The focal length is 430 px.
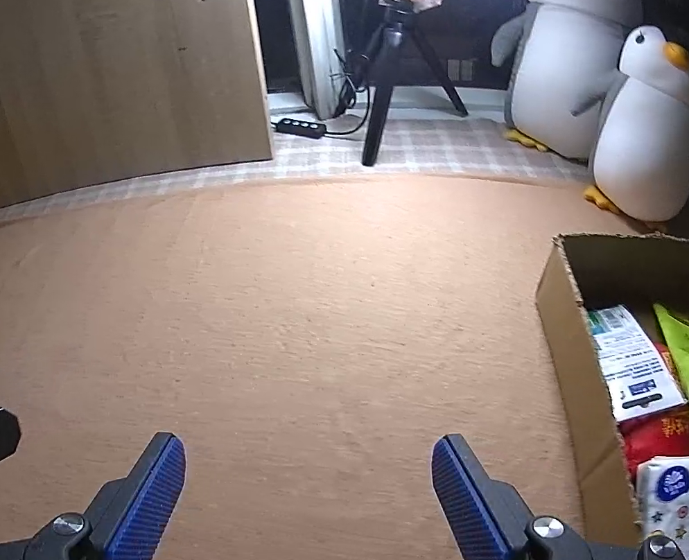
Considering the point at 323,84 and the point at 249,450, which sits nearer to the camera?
the point at 249,450

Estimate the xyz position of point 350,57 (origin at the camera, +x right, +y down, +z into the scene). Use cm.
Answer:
(1.2, -27.6, 48.1)

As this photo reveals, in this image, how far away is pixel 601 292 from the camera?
30.2cm

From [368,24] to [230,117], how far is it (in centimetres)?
20.2

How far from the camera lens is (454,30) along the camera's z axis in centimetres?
51.6

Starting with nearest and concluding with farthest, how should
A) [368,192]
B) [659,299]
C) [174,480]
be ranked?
1. [174,480]
2. [659,299]
3. [368,192]

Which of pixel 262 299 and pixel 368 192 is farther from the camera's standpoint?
pixel 368 192

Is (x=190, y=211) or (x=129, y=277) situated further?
(x=190, y=211)

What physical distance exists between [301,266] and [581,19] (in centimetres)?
41.1

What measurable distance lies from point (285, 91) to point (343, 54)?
12.5cm

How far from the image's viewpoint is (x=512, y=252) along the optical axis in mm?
357

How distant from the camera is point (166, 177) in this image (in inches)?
19.39

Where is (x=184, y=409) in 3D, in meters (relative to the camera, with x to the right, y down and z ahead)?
(-0.111, 0.089, 0.272)

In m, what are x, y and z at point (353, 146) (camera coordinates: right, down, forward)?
(0.012, -0.161, 0.501)

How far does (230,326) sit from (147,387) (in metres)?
0.080

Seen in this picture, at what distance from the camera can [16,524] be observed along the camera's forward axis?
0.203 m

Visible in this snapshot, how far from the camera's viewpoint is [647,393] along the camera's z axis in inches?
7.93

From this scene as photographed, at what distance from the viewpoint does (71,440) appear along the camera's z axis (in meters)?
0.254

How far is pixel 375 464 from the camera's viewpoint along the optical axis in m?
0.240

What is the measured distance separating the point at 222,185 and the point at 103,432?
0.292 meters

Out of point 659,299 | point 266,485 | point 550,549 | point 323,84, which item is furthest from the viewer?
point 323,84

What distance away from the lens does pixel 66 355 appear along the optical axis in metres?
0.310

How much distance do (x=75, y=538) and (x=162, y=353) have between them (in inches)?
10.47
